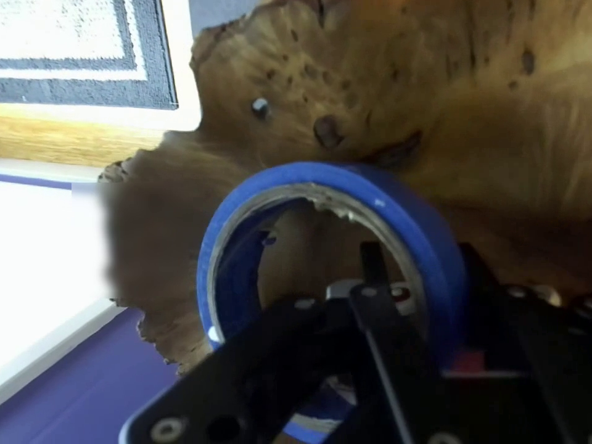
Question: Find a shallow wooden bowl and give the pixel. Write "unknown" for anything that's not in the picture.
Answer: (492, 92)

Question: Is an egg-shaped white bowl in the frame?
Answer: no

